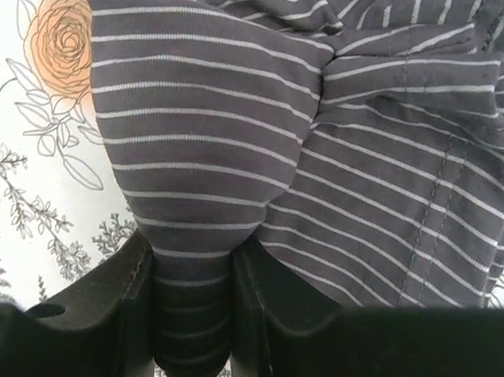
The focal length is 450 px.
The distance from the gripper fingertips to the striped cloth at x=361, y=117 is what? Roughly 6.2 centimetres.
